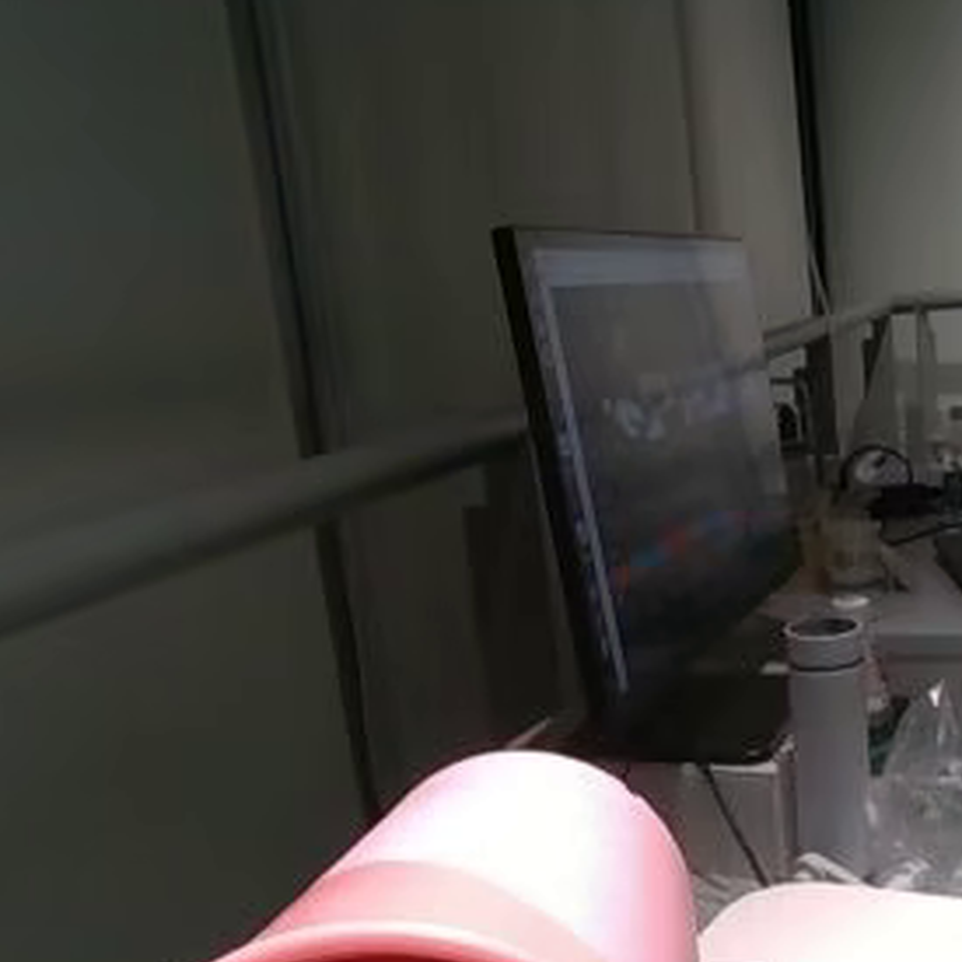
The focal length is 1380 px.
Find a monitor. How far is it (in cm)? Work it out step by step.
Position in the image: (634, 327)
Opposite edges: (618, 237), (698, 649)
Size in the image = √((698 - 618)² + (649 - 237)²) = 420 px
Physical size ≈ 35.7 cm
Depth = focal length · physical size / size in the image = 1380 · 35.7 / 420 = 117.3 cm
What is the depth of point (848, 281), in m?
3.227
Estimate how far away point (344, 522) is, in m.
1.413
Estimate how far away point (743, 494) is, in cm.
140.8
